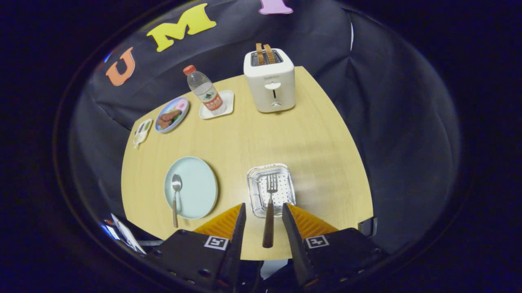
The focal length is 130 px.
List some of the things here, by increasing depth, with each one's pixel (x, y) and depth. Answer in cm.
1. white toaster: [272, 86], 27.0 cm
2. plastic water bottle: [198, 82], 27.3 cm
3. silver metal basket: [257, 178], 29.3 cm
4. light blue plate: [197, 196], 30.5 cm
5. spoon with wooden handle: [176, 182], 32.7 cm
6. brown meat: [168, 116], 43.0 cm
7. white square tray: [227, 96], 45.1 cm
8. blue oval plate: [182, 103], 47.7 cm

